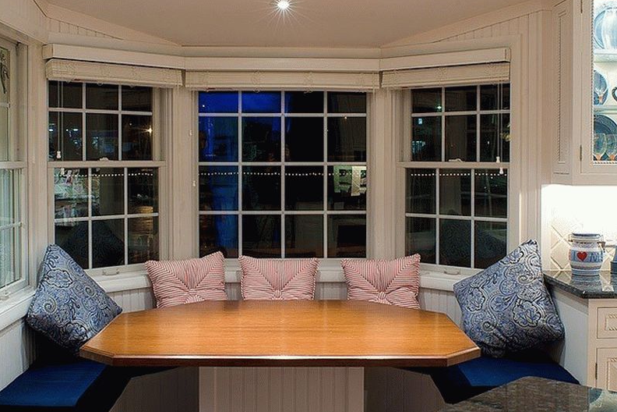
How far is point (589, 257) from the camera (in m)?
4.676
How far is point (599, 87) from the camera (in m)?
4.590
